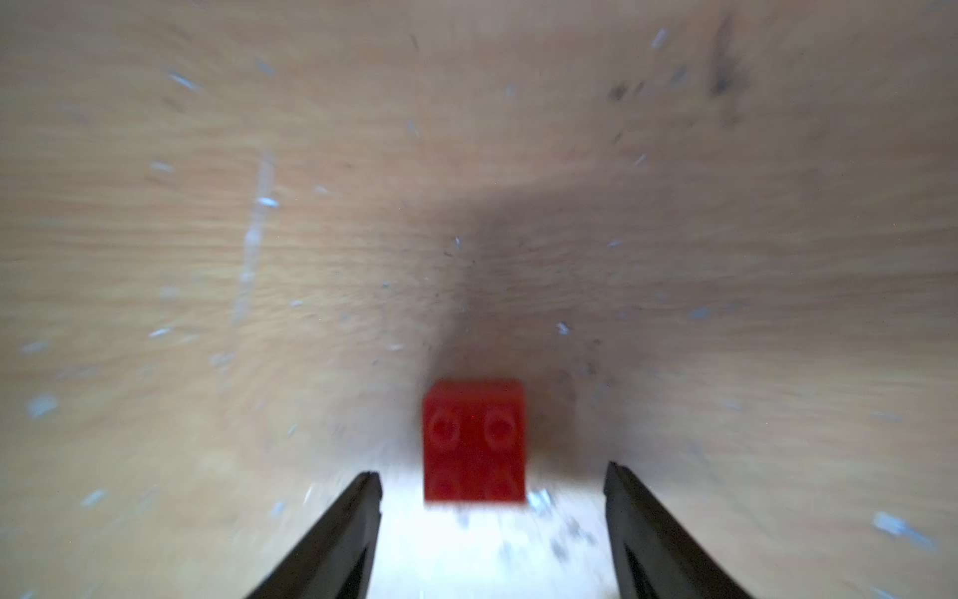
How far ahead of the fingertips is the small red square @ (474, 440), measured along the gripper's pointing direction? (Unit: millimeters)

9 millimeters along the approach axis.

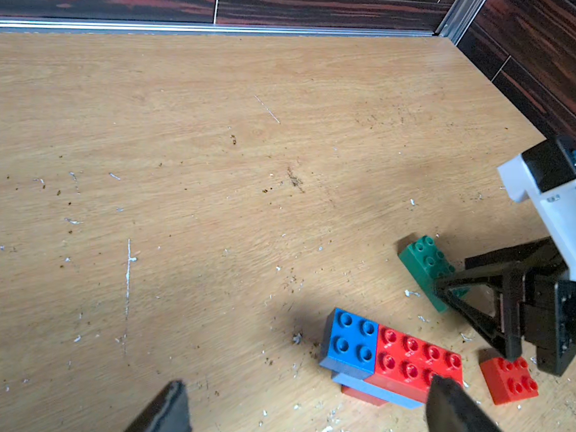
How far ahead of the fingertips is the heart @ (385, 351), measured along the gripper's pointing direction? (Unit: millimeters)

97 millimeters along the approach axis.

